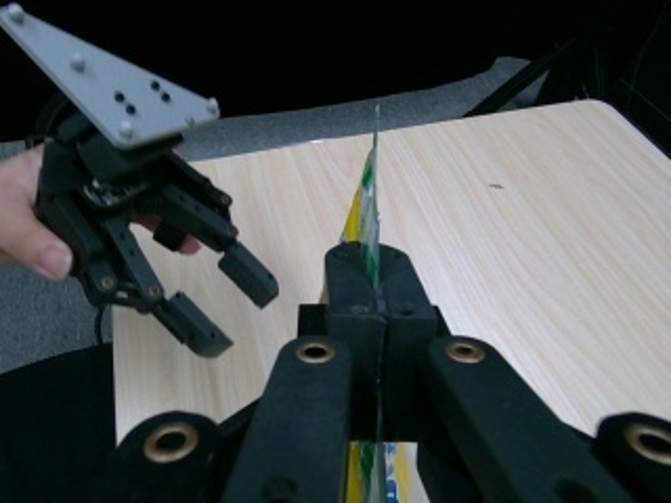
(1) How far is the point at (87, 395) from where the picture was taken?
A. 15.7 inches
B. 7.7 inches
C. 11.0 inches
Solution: A
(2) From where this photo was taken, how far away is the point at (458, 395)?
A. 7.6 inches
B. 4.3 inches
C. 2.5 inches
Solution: C
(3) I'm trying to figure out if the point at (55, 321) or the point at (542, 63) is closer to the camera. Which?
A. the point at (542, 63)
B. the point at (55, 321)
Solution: B
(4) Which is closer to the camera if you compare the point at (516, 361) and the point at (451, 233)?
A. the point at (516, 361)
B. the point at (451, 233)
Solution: A
